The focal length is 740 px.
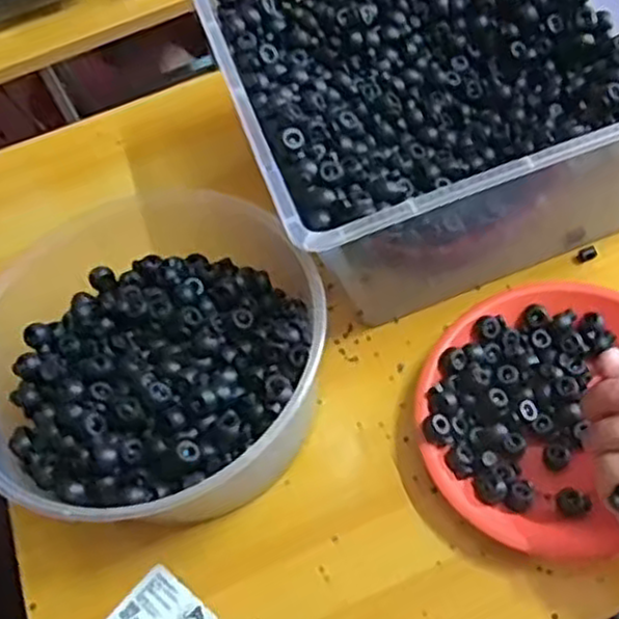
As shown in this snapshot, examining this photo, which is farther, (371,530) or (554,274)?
(554,274)

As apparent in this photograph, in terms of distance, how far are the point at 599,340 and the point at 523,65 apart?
22.8cm

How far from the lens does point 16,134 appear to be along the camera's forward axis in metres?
1.466

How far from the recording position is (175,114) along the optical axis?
2.337 ft

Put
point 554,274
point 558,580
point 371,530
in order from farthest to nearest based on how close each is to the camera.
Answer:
point 554,274 → point 371,530 → point 558,580

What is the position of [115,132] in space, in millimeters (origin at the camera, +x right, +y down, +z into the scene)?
(-169, -158, 727)

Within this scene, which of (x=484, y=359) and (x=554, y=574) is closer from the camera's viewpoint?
(x=554, y=574)

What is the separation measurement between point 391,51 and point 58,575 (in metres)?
0.446

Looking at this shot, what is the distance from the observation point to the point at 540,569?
450 millimetres

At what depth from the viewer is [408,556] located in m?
0.475

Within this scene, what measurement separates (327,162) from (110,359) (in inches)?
7.62

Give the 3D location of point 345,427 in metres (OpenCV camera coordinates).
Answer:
(0.028, 0.085, 0.531)

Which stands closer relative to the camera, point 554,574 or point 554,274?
point 554,574

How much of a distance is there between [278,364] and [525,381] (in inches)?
6.57

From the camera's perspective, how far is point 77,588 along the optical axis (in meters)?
0.512

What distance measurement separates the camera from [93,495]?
0.460 metres

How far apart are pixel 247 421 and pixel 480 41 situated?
355 mm

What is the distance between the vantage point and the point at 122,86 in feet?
5.310

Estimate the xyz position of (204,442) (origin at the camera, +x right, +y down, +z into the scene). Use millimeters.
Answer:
(-62, 83, 472)

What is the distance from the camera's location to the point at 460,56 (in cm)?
59.6

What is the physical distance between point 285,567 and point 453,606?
11.4 centimetres

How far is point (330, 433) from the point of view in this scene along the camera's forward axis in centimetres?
53.1

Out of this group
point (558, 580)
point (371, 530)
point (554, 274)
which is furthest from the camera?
point (554, 274)
